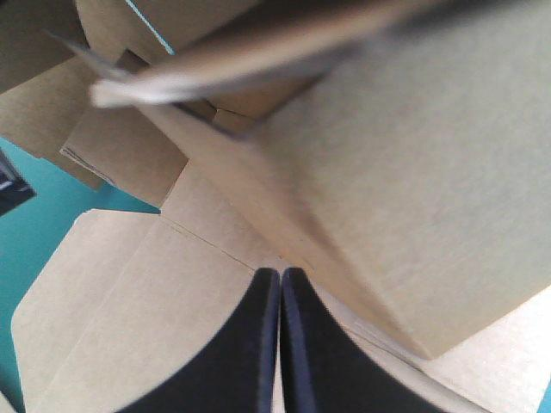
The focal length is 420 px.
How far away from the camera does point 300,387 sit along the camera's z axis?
66 millimetres

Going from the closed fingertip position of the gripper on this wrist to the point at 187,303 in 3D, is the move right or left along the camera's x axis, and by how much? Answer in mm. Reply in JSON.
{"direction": "left", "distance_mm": 63}

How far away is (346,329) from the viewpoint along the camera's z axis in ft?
0.805

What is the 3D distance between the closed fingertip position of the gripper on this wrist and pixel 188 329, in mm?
195

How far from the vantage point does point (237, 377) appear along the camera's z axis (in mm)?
68

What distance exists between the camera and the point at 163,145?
340 millimetres

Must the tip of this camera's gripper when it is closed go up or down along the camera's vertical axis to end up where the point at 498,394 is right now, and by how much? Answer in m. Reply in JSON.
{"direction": "down", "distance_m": 0.066}

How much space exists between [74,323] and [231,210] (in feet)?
0.528

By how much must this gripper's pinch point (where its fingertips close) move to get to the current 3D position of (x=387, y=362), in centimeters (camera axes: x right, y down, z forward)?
(5.9, 6.2, 10.7)

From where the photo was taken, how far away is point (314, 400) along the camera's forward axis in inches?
2.43

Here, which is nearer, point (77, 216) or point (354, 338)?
point (354, 338)

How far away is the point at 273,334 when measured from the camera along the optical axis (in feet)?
0.280

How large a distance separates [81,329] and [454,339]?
0.904 feet

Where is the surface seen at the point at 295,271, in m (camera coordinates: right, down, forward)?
(0.006, 0.023, 0.115)

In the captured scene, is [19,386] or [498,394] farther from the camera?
[19,386]

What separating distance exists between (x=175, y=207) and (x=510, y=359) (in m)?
0.246

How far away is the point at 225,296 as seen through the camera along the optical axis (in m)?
0.291

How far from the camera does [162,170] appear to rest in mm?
345

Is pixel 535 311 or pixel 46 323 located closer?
pixel 535 311

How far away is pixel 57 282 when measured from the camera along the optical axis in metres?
0.373

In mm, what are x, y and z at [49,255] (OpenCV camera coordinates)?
(-210, 64, 400)

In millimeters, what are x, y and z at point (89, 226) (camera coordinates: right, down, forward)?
(-165, 36, 383)

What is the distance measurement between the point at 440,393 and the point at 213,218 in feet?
0.605
